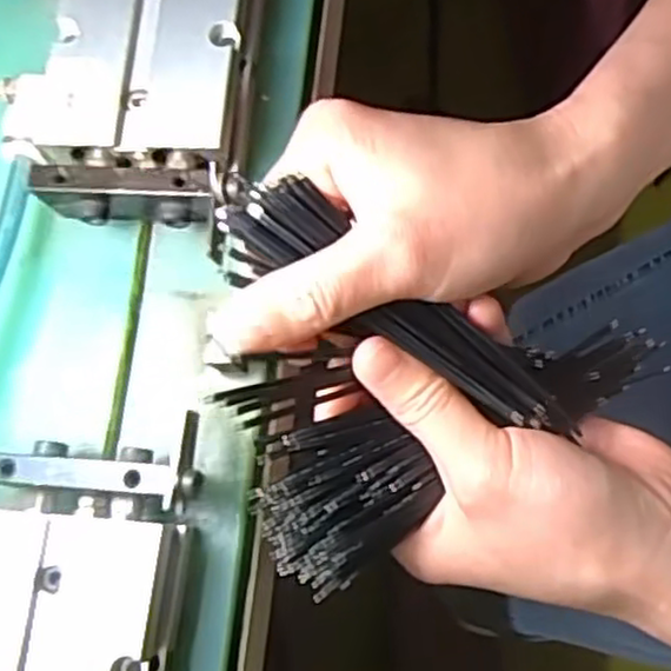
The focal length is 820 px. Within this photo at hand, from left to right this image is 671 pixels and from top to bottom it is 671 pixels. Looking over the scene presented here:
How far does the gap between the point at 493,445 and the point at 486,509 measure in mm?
17

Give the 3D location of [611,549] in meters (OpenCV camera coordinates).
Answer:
(0.075, 0.058, 0.207)

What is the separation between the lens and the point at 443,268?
21.7 cm

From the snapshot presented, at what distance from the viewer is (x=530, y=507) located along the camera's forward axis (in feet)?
0.69

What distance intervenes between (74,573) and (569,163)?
0.17 meters

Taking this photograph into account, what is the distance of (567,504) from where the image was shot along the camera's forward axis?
209 millimetres

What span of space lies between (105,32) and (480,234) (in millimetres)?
129

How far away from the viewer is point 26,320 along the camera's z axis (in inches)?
10.67

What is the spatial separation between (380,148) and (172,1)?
0.09 metres

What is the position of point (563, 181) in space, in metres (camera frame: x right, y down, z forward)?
(0.065, -0.043, 0.222)

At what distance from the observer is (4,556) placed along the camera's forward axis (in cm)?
22.9

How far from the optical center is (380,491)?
23.4 centimetres

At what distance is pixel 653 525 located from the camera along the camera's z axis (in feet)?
0.69

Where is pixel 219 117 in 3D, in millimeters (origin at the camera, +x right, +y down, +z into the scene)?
(-30, -61, 246)

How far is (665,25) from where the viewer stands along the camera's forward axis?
0.24 meters

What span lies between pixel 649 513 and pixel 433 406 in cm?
6.7

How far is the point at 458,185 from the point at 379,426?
0.241 ft

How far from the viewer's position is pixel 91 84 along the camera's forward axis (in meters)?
0.26
